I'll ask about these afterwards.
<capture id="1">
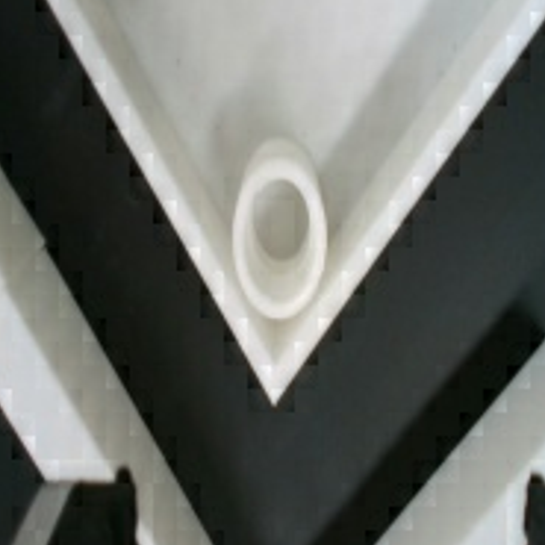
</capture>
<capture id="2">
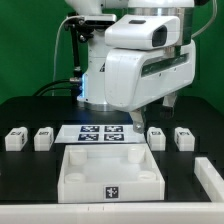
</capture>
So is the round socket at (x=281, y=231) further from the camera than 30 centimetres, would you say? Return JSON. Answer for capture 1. {"estimate": false}
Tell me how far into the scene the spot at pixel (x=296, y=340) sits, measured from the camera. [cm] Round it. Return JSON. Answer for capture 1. {"estimate_cm": 16}
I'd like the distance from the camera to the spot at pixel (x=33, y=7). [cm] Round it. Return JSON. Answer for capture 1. {"estimate_cm": 17}
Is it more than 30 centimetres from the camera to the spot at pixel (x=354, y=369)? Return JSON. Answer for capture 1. {"estimate": false}
